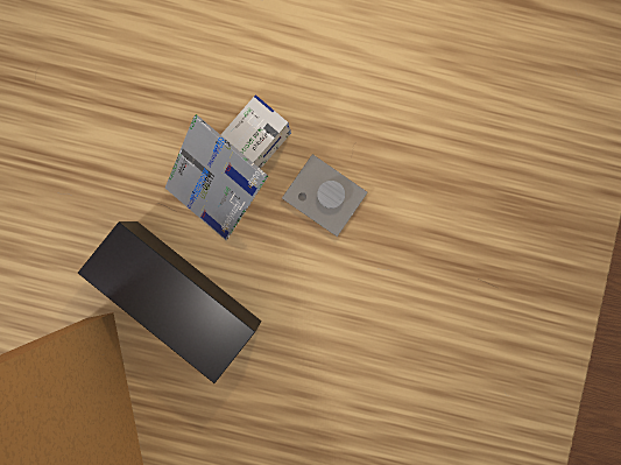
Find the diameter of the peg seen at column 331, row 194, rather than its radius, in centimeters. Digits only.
3

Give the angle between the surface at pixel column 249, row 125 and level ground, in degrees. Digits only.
0

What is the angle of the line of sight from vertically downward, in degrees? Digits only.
2

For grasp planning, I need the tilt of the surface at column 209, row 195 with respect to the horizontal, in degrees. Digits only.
50

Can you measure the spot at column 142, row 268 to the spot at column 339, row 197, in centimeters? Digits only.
20

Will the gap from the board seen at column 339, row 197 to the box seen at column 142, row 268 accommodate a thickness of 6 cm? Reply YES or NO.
YES.

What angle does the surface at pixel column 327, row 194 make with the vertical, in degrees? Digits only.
90

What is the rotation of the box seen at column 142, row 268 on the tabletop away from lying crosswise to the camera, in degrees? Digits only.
38

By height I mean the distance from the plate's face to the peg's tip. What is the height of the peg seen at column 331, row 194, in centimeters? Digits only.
1

